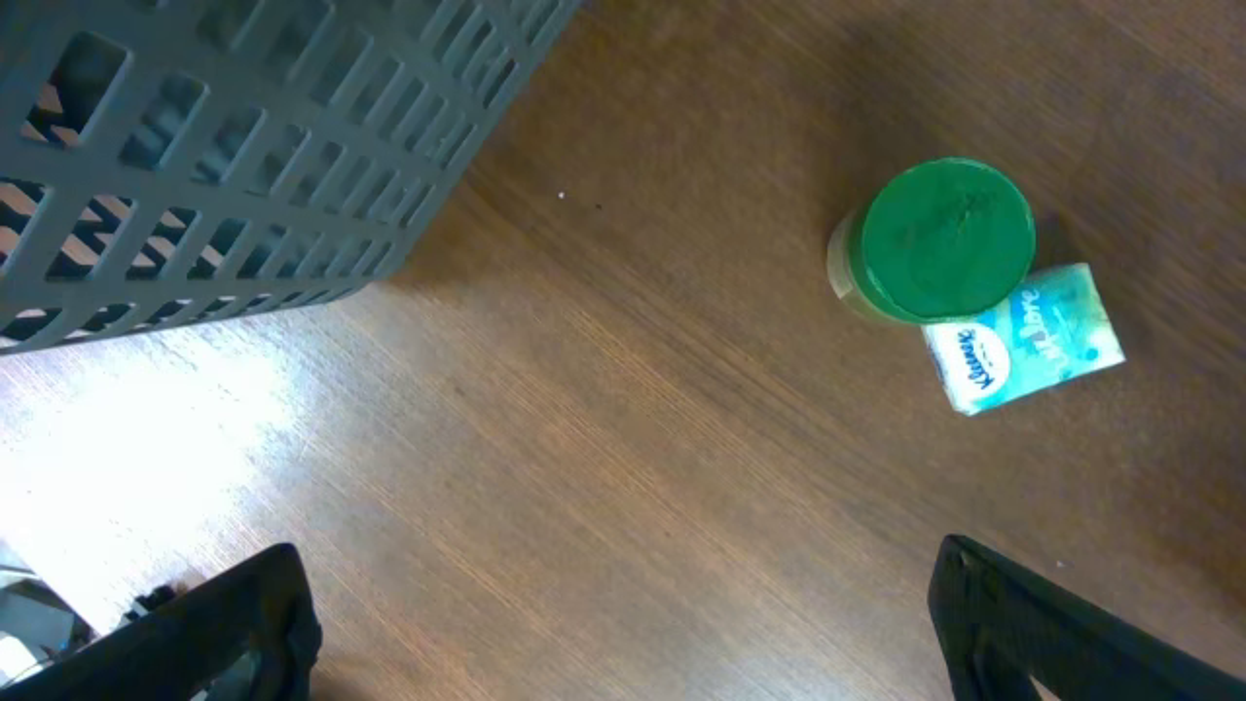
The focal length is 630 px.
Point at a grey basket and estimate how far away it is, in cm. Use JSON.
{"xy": [244, 135], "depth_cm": 18.4}
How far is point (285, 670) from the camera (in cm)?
8.9
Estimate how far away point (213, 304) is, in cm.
23.9
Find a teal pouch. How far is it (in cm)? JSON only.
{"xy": [1032, 343], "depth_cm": 29.8}
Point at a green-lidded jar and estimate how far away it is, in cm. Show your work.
Position in the image: (931, 252)
Edge pixels: (896, 177), (966, 316)
Size in the image = √((966 - 896)² + (316 - 177)²) = 156 px
Actual size ≈ 6.3 cm
Depth = focal length · actual size / size in the image = 630 · 6.3 / 156 = 25.4 cm
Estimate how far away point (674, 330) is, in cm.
35.5
